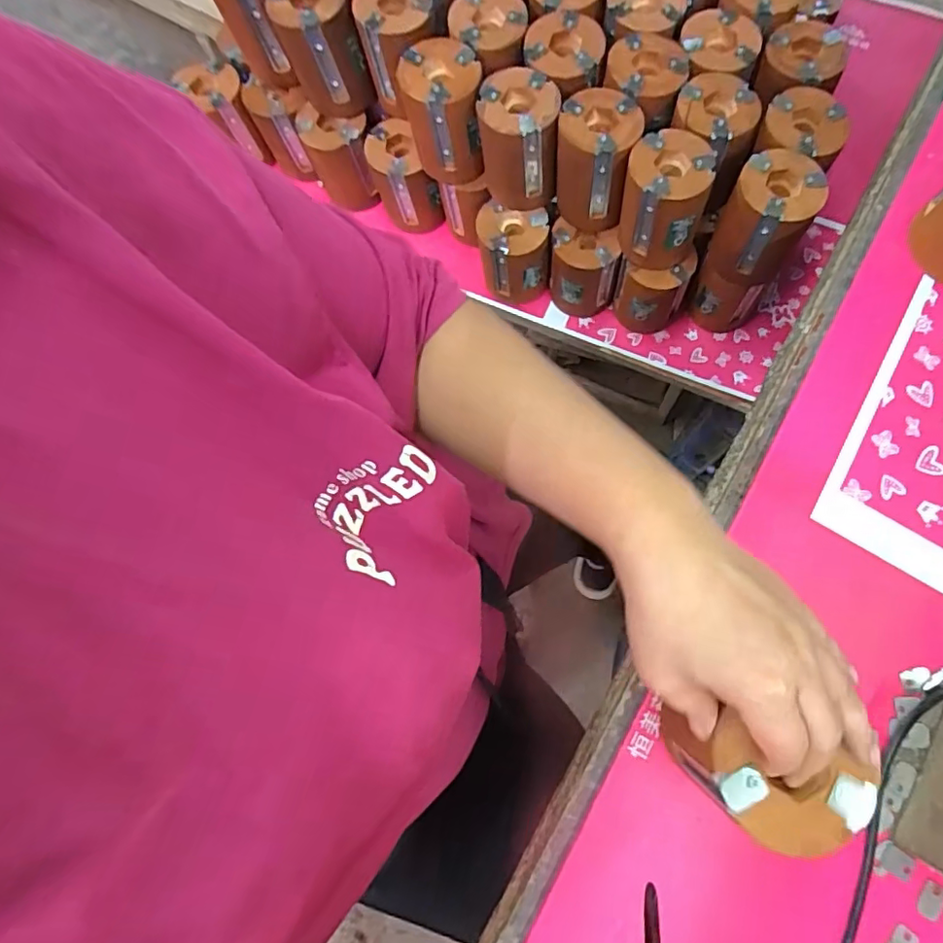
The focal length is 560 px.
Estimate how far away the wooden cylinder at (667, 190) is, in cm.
55.1
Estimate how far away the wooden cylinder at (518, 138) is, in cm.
57.3
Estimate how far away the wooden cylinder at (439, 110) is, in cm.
57.6
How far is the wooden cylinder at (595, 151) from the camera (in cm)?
56.9
